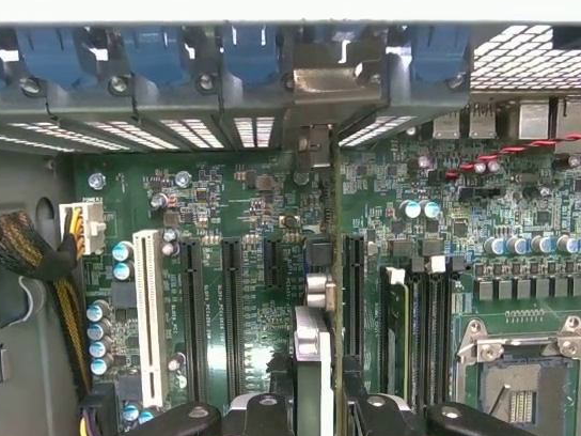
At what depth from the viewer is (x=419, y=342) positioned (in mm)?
222

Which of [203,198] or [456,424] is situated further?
[203,198]

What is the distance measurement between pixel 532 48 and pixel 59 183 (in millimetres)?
201

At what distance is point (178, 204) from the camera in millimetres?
211

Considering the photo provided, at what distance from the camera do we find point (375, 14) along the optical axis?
62 millimetres

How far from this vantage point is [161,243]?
0.677ft

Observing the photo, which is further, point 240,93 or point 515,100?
point 515,100

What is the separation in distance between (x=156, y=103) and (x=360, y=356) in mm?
169

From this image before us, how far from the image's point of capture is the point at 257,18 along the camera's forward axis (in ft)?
0.202

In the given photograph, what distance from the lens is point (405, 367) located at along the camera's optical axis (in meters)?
0.206

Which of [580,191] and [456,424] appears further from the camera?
[580,191]

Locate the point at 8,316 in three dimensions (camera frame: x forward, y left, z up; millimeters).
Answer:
(158, 108, -38)

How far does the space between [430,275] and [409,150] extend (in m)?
0.065

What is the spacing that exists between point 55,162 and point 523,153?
0.766 feet

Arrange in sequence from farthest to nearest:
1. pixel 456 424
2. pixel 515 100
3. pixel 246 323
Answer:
pixel 246 323, pixel 515 100, pixel 456 424

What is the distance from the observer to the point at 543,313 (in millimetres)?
227

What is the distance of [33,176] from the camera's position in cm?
18.1

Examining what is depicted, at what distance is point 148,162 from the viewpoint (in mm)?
209

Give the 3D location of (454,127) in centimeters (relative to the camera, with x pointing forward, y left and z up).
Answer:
(20.1, -7.8, 4.3)

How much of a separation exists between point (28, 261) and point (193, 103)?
0.289ft

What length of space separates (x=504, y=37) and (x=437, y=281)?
0.424 feet

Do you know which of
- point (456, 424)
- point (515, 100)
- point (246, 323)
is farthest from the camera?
point (246, 323)

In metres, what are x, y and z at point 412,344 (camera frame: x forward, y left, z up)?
(0.222, -0.065, -0.068)
